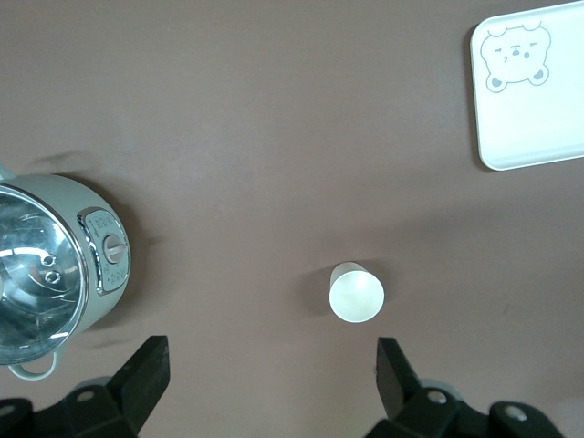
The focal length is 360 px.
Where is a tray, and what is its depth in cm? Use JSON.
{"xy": [526, 54], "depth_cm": 51.8}
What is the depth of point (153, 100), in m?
0.535
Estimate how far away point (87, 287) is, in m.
0.450
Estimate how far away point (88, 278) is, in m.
0.451
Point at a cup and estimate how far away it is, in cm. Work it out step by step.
Pixel: (356, 297)
Endpoints: (329, 292), (383, 292)
Apparent size = 383 - 329 = 54 px
True size ≈ 7.4 cm
Depth = focal length * true size / apparent size = 360 * 7.4 / 54 = 49.3 cm
